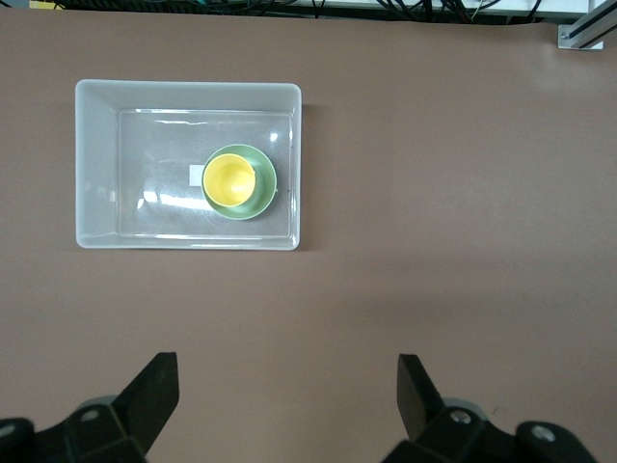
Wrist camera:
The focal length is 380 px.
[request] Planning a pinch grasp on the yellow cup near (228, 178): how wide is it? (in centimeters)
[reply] 7.6cm.
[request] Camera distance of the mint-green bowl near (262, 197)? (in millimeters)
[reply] 586mm.
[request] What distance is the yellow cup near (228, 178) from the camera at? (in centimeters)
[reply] 56.3cm.
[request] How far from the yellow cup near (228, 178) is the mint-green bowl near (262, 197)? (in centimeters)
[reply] 6.0cm.
